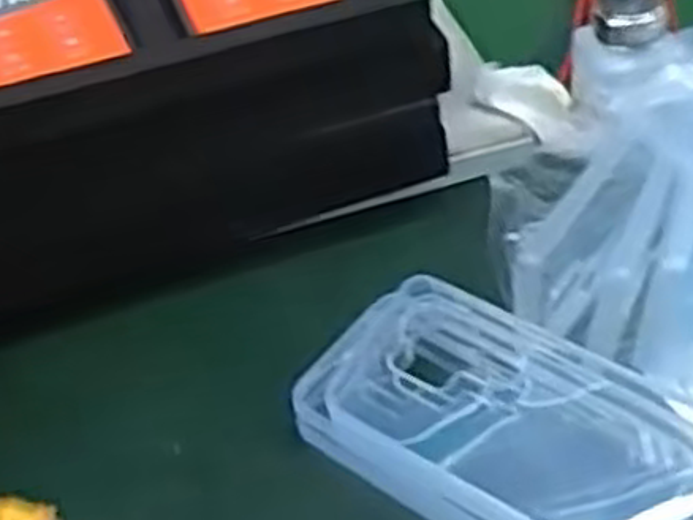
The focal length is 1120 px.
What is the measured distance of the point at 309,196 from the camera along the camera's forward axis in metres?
0.60

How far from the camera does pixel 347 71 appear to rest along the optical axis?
1.800 ft

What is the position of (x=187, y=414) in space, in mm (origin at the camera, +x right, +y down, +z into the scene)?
(-75, 73, 553)

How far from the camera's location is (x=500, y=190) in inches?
24.20

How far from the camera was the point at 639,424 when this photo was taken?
496mm

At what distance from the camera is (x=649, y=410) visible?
494 mm

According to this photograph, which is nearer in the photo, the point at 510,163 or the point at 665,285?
the point at 665,285

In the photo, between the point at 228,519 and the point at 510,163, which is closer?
the point at 228,519

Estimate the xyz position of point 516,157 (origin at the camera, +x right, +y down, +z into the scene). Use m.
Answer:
(0.098, -0.059, 0.642)

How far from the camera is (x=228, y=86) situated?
21.05 inches

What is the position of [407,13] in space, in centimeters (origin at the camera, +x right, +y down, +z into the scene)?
(2.9, -11.9, 53.7)

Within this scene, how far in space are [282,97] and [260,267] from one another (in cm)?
11.1

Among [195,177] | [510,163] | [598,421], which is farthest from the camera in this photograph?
[510,163]

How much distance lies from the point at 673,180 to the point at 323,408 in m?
0.19

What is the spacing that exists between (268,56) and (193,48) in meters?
0.03

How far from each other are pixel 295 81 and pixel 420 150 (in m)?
0.09

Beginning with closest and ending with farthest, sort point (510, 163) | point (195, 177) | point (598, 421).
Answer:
point (598, 421) → point (195, 177) → point (510, 163)

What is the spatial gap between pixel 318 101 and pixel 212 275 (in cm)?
12.1

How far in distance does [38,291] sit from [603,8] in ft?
1.07

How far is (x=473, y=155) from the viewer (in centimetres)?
64.8

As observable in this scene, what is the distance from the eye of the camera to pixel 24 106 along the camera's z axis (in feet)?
1.66

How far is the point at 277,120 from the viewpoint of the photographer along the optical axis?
55.7cm

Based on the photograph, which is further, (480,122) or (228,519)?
(480,122)
